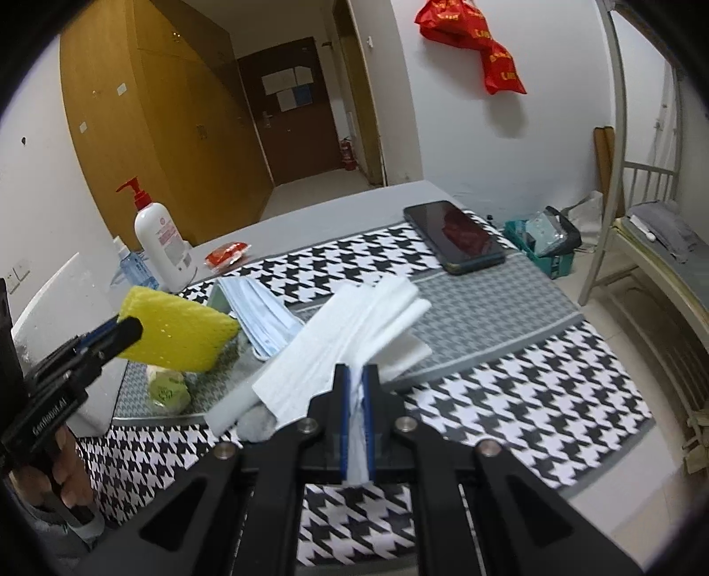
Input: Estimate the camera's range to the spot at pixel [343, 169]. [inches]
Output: 136.5 inches
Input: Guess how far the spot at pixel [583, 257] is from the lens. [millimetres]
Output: 1264 millimetres
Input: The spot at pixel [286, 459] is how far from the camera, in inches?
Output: 2.4 inches
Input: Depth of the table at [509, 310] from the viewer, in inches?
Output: 8.7 inches
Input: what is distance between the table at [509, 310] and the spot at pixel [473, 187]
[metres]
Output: 1.299 metres
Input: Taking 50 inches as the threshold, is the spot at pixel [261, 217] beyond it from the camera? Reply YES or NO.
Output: YES
